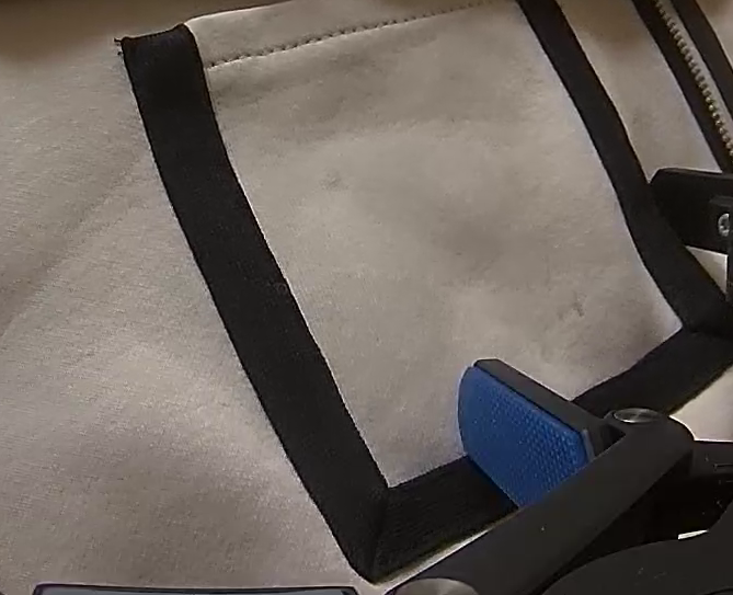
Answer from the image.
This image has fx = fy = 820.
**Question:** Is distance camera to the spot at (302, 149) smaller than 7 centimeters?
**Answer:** no

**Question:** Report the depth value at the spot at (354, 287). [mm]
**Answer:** 166 millimeters

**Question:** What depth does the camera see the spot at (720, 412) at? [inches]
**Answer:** 7.1 inches

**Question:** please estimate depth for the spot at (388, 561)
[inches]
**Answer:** 5.7 inches

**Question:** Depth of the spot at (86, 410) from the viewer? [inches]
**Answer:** 5.4 inches

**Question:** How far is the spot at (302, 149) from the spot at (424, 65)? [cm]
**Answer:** 4.0 centimeters

